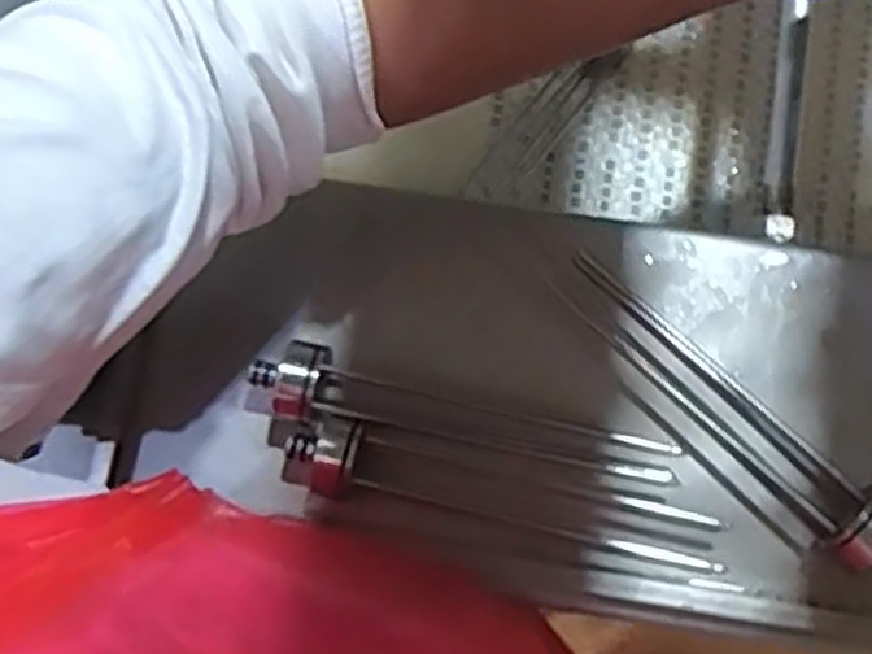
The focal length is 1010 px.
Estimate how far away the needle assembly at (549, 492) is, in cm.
44.4
